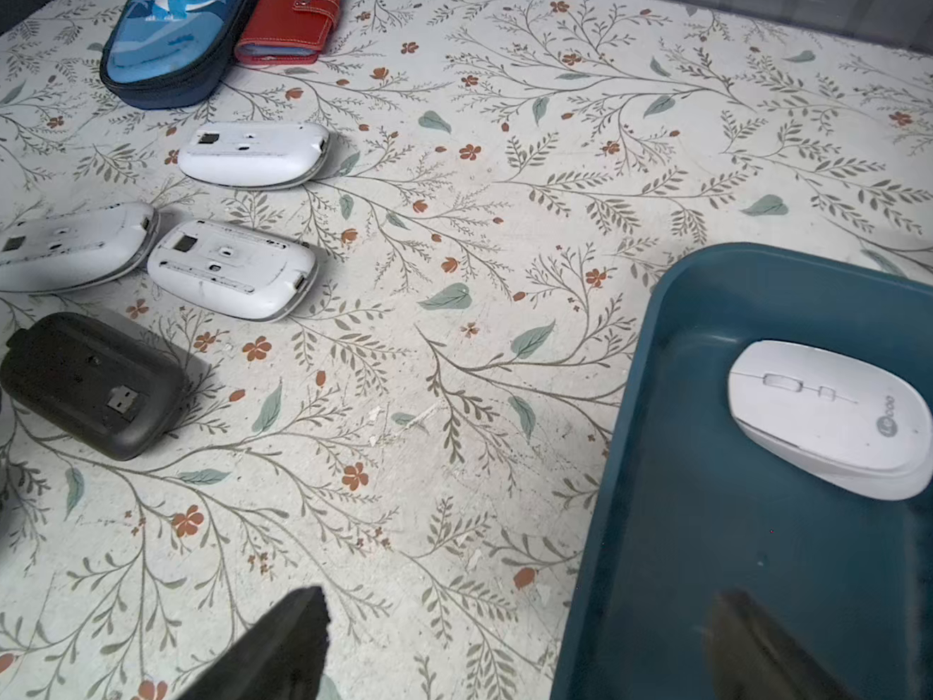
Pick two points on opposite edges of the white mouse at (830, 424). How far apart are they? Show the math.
Actual size ≈ 5.9 cm
Opposite edges: (808, 471), (860, 361)
Size in pixels = sqrt((860 - 808)^2 + (471 - 361)^2) = 122 px
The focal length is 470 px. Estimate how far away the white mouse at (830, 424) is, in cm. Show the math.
Depth = focal length * actual size / size in pixels = 470 * 5.9 / 122 = 22.7 cm
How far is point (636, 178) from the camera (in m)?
0.348
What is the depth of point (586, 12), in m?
0.446
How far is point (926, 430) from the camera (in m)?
0.220
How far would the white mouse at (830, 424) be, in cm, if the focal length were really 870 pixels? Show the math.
Depth = focal length * actual size / size in pixels = 870 * 5.9 / 122 = 42.1 cm
